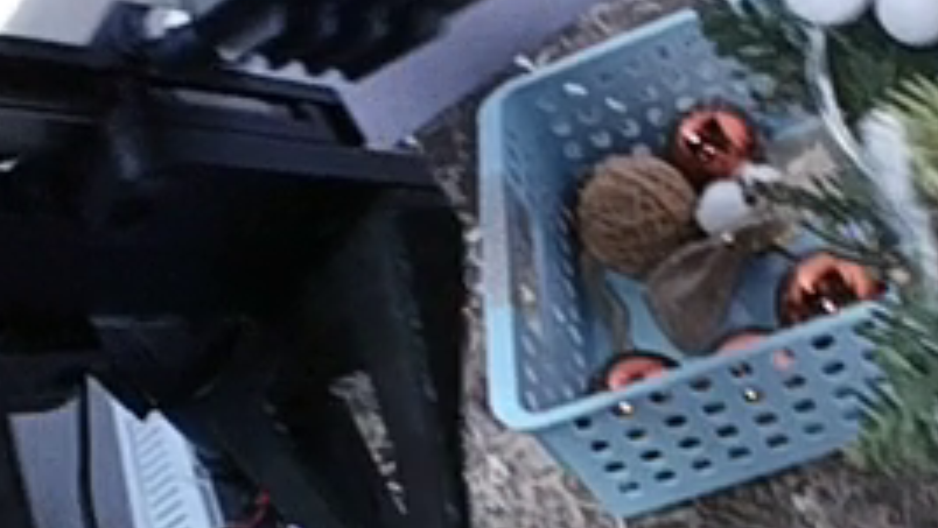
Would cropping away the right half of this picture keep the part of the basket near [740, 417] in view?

no

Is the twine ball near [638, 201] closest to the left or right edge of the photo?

right

